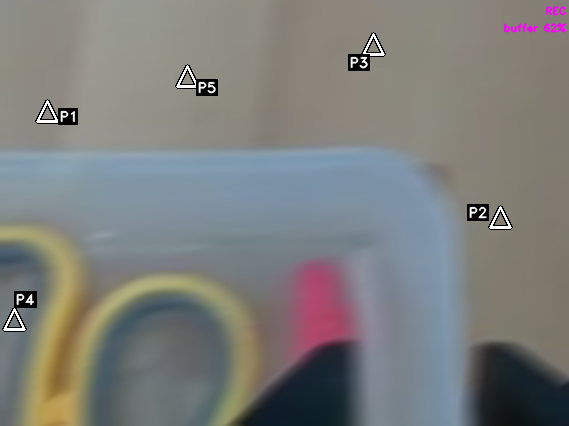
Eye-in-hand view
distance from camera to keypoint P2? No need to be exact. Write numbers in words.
twenty-one centimetres
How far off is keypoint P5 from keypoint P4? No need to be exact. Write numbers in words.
seven centimetres
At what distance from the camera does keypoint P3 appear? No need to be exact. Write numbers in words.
twenty-two centimetres
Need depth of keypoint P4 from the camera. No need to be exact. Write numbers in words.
nineteen centimetres
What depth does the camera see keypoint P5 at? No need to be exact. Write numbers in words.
twenty-two centimetres
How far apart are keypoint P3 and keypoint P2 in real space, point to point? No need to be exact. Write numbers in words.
five centimetres
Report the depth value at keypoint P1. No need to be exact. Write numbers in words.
twenty-two centimetres
